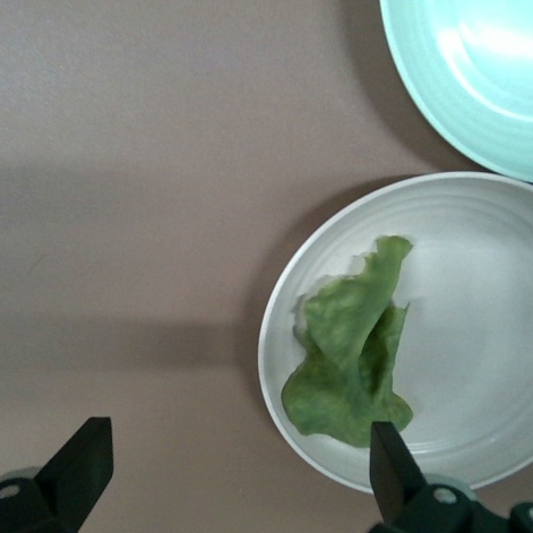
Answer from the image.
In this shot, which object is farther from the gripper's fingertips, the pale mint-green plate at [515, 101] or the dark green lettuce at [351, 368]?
the pale mint-green plate

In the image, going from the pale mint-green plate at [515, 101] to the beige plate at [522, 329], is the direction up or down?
down

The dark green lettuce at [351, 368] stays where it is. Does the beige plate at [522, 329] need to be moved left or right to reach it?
left

